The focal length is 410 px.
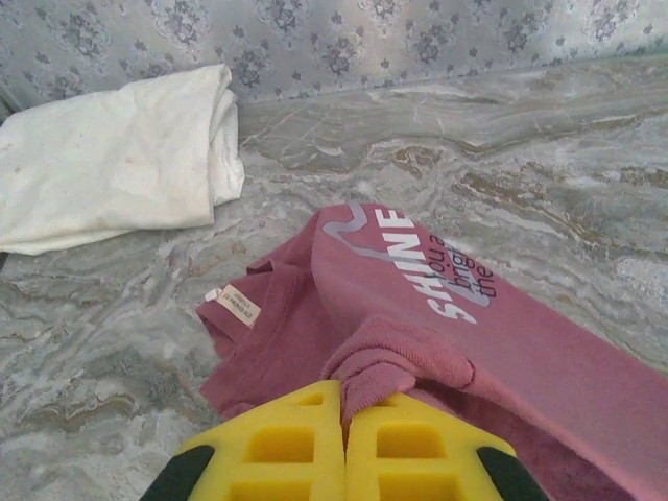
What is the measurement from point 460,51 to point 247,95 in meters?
0.282

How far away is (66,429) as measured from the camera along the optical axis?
301mm

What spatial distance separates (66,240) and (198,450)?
0.419 m

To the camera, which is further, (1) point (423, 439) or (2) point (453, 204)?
(2) point (453, 204)

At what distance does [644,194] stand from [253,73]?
45.5 cm

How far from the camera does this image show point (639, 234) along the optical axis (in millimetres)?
362

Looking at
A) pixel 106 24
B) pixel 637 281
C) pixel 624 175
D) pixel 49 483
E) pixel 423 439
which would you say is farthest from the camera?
pixel 106 24

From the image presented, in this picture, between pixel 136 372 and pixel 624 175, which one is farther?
pixel 624 175

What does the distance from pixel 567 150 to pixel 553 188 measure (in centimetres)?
6.1

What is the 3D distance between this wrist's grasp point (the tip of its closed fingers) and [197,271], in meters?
0.313

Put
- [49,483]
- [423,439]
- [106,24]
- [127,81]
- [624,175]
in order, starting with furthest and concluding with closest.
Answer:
[127,81], [106,24], [624,175], [49,483], [423,439]

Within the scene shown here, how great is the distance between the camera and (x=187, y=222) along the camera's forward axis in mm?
396

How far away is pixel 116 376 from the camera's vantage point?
1.058ft

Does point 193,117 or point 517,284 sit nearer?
point 517,284

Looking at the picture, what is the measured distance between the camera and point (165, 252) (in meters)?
0.393

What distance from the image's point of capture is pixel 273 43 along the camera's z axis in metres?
0.489

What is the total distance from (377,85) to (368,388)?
0.505 m

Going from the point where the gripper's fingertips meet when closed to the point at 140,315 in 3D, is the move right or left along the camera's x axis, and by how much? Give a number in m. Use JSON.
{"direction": "left", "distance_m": 0.174}

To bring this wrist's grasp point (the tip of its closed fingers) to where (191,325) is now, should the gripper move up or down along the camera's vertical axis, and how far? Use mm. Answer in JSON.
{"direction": "down", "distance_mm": 27}

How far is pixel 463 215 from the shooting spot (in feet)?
1.281

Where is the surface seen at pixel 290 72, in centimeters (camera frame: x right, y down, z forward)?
(-6.2, -22.8, 52.0)

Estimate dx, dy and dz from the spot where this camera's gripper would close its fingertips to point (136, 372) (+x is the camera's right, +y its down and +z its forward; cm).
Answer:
(-16.3, 6.1, 23.1)

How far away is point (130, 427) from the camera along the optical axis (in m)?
0.299

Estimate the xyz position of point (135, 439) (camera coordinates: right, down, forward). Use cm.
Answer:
(-14.8, 13.7, 29.4)

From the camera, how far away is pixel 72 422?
30.4cm

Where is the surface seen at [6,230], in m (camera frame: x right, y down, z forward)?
(-0.322, -0.020, 0.392)

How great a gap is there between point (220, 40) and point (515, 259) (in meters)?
0.408
